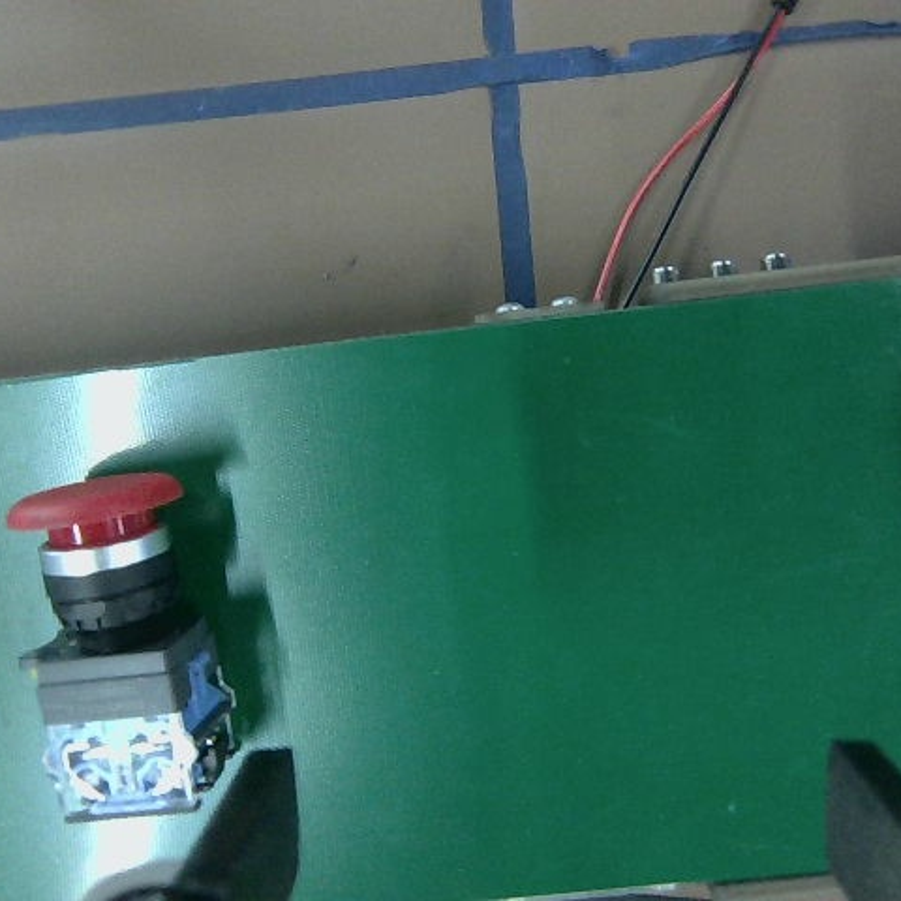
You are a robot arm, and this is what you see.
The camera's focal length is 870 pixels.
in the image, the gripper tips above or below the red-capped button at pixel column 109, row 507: Below.
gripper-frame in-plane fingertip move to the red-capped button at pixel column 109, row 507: 10.5 centimetres left, then 3.8 centimetres up.
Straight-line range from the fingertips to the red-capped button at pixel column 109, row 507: 12.5 centimetres.
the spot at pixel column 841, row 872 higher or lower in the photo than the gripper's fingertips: Lower.
